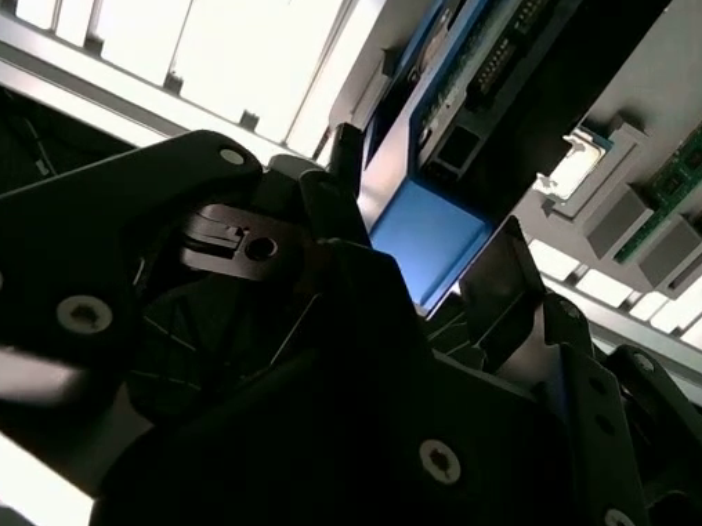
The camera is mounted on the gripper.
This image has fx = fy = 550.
distant one of the spot at pixel 575,380, the spot at pixel 571,271	the spot at pixel 571,271
3D distance between the spot at pixel 231,234 and the spot at pixel 104,102	0.216 m
Euclidean distance the spot at pixel 2,49 to the spot at pixel 575,380	0.296 m
deeper object, the spot at pixel 231,234 vs the spot at pixel 104,102	the spot at pixel 104,102
direct distance the spot at pixel 650,210–the spot at pixel 571,271	0.067 m
the spot at pixel 686,234 z distance from camera	0.268 m
the spot at pixel 650,210 camera range	0.250 m
